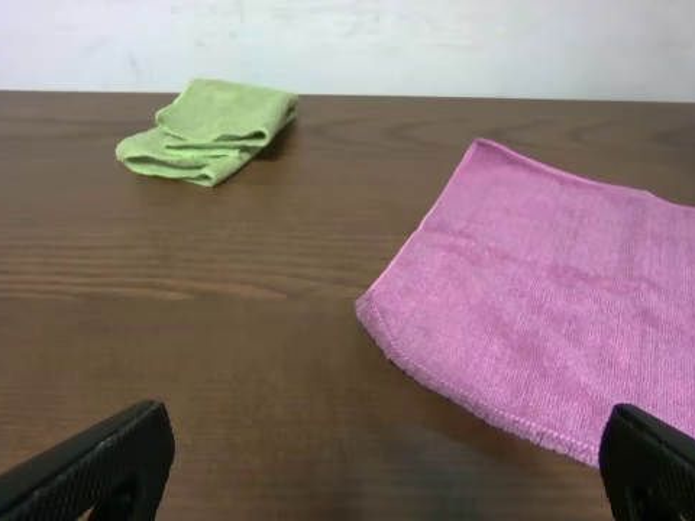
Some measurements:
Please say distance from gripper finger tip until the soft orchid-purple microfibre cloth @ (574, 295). About 28.1cm.
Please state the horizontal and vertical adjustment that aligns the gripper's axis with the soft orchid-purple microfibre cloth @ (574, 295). 13.8cm right / 10.0cm down.
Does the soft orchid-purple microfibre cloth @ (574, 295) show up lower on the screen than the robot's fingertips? No.
